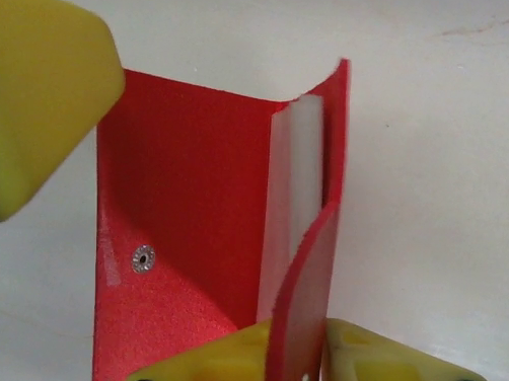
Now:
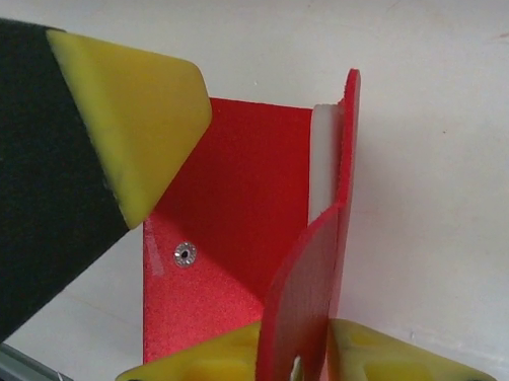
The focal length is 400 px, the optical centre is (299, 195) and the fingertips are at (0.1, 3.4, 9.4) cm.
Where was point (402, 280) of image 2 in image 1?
[350, 273]
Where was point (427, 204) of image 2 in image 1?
[373, 198]
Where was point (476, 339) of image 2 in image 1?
[418, 330]
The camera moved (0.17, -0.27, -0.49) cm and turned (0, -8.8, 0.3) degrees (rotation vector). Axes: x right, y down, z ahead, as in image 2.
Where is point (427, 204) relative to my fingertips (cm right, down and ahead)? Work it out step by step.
In image 1: (373, 198)
Lens distortion: small, but the point shifts too little to triangulate reliably
Depth by eye ~ 15.2 cm
Right of the camera = (x - centre x) * depth / focal length = (427 - 299) * 15.2 / 400 = 4.9 cm
Down from the camera = (y - centre y) * depth / focal length = (204 - 195) * 15.2 / 400 = 0.3 cm
From the fingertips = (right, down, depth) - fingertips = (4.9, 0.3, 15.2) - (0.1, 3.4, 9.4) = (4.8, -3.1, 5.8) cm
If I closed now, would that point be between the fingertips? no
